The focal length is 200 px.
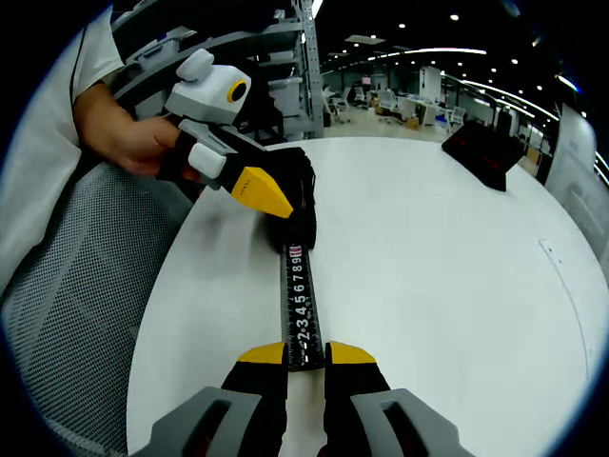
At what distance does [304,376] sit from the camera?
0.381 ft

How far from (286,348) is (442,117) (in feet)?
17.848

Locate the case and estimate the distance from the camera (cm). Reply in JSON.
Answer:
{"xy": [302, 194], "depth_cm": 18.0}

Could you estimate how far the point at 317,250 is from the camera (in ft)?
0.663

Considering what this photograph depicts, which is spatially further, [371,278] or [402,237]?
[402,237]

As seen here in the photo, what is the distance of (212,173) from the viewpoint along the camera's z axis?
0.147 meters

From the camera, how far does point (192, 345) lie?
5.30 inches

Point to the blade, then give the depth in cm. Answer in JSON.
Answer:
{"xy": [300, 305], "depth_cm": 14.7}

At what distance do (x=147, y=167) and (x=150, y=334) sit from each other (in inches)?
7.14

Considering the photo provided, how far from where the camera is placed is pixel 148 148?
147mm

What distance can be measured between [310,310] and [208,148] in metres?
0.155

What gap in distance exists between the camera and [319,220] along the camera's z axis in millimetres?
236

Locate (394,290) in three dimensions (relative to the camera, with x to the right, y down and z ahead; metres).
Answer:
(0.076, 0.043, 0.161)

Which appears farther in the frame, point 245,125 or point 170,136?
point 245,125

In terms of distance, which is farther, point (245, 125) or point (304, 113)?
point (304, 113)

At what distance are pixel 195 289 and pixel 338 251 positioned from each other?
150mm

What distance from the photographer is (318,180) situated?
1.012ft

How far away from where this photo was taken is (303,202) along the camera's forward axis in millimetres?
180

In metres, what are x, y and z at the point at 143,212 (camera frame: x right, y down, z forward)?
(-0.237, -0.042, 0.218)
